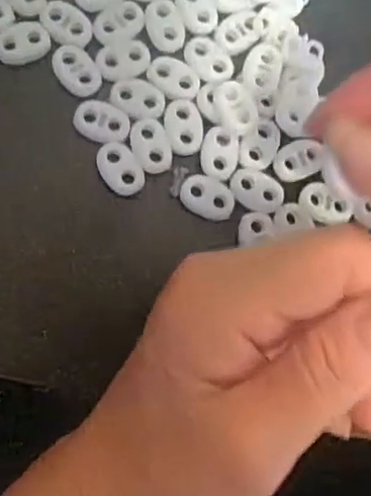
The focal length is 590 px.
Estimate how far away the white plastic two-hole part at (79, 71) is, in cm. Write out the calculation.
Edges: (61, 46), (91, 95)
Real size ≈ 2.3 cm
Apparent size = √((91 - 61)² + (95 - 46)²) = 57 px
Depth = focal length × real size / apparent size = 590 × 2.3 / 57 = 23.8 cm
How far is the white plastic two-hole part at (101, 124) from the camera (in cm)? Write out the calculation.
Edges: (72, 121), (130, 121)
Real size ≈ 2.3 cm
Apparent size = 130 - 72 = 58 px
Depth = focal length × real size / apparent size = 590 × 2.3 / 58 = 23.4 cm
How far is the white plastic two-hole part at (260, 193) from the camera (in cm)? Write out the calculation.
Edges: (231, 190), (283, 190)
Real size ≈ 2.1 cm
Apparent size = 283 - 231 = 52 px
Depth = focal length × real size / apparent size = 590 × 2.1 / 52 = 23.8 cm
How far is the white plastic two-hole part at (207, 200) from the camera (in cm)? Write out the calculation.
Edges: (181, 184), (233, 211)
Real size ≈ 2.3 cm
Apparent size = √((233 - 181)² + (211 - 184)²) = 59 px
Depth = focal length × real size / apparent size = 590 × 2.3 / 59 = 23.0 cm
